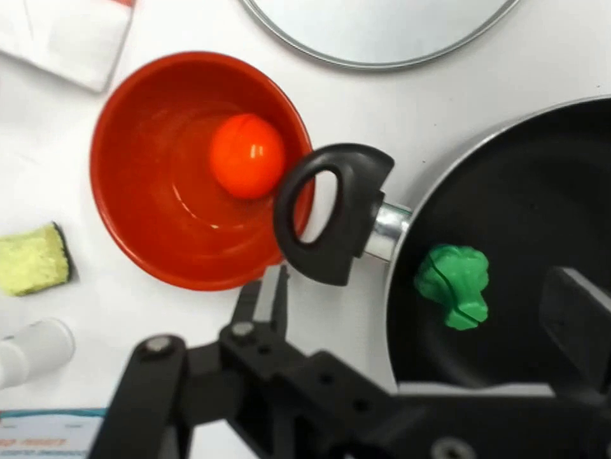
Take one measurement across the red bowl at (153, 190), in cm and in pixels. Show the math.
Physical span ~ 16.1 cm
Edges: (163, 281), (226, 55)
Span in the image = sqrt((226 - 163)**2 + (281 - 55)**2) = 235 px
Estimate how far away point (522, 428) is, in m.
0.088
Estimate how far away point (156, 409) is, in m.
0.088
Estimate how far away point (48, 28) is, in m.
0.349
